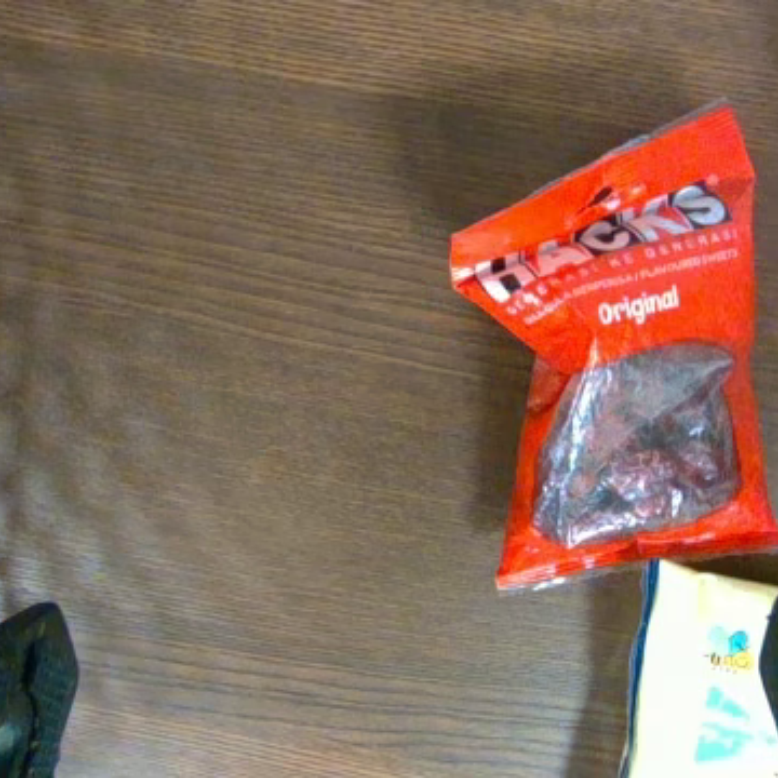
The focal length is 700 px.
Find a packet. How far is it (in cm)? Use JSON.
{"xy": [606, 269], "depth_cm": 22.3}
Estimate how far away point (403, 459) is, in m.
0.289
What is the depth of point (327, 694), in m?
0.304
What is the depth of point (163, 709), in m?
0.310
